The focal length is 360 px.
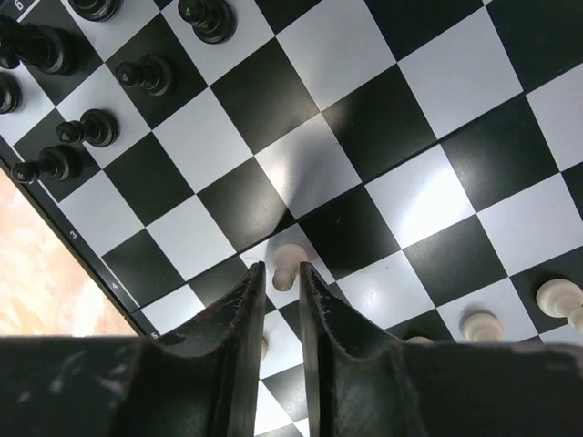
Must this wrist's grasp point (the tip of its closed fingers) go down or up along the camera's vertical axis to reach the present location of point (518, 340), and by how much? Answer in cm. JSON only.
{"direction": "down", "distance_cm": 3.1}

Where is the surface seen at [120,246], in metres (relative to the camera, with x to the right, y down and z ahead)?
(-0.081, 0.012, 0.169)

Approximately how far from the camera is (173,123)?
145 mm

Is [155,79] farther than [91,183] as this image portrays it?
No

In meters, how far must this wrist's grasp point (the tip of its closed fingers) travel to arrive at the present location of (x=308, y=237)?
0.018

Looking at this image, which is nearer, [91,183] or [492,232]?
[492,232]

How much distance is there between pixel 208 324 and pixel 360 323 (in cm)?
3.6

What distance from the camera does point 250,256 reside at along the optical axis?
0.524ft

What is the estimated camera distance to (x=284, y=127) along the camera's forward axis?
139 mm

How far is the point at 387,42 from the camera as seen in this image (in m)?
0.123

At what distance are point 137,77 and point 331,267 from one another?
10.4 centimetres

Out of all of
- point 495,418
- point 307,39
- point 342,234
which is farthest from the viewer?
point 342,234

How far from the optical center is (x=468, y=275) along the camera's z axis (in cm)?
14.6

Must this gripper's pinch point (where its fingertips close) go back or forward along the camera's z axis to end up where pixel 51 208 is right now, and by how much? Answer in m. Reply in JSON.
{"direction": "forward", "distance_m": 0.020}

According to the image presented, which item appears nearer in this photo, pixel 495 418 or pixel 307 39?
pixel 495 418

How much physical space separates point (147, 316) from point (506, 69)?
188 millimetres

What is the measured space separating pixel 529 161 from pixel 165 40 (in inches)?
5.62

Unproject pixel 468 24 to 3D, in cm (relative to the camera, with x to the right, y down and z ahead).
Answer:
(5.9, -6.6, 11.8)

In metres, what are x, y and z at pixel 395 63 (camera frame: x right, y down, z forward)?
(0.037, -0.056, 0.125)

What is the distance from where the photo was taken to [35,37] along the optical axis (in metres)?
0.129

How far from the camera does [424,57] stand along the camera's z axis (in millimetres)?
123

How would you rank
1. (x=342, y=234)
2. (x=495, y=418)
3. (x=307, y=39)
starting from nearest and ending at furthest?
(x=495, y=418) → (x=307, y=39) → (x=342, y=234)

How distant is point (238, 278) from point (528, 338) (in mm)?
129

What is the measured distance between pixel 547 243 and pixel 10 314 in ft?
0.953

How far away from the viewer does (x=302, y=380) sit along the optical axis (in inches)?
7.02

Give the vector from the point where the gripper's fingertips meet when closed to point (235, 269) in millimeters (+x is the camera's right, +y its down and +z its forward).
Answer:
(-22, 2, 14)

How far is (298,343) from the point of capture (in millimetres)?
171
